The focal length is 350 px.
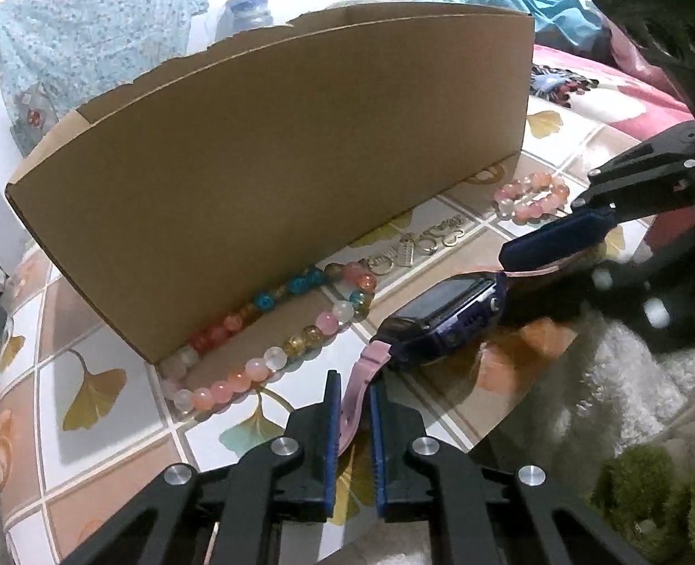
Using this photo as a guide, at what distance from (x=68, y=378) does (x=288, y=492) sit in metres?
0.184

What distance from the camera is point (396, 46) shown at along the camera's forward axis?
0.422ft

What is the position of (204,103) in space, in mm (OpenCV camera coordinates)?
(-50, -63, 102)

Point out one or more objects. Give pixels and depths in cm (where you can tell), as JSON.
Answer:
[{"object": "long multicoloured bead necklace", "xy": [274, 355]}, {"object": "pink bead bracelet", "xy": [532, 198]}, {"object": "cardboard box", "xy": [286, 165], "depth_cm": 14.0}, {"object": "purple watch", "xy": [448, 316], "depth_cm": 11.6}, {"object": "chain", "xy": [420, 246]}]

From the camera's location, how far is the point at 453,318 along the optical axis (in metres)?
0.117

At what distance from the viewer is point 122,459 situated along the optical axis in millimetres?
121

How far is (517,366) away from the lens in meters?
0.137

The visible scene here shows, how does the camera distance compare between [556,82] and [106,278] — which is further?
[556,82]

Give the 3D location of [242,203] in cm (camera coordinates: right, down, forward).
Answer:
(-4.5, -3.4, 13.9)

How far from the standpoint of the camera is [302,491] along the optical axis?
0.067m

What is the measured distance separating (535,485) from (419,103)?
0.172 meters

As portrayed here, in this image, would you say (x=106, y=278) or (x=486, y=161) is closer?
(x=106, y=278)

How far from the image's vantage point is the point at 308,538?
100 mm

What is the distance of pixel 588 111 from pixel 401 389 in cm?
36.7

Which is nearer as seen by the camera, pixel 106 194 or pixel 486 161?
pixel 106 194

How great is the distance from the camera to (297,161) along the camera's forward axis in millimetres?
143

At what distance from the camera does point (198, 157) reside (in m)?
0.114

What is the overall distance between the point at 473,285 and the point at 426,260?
59 mm
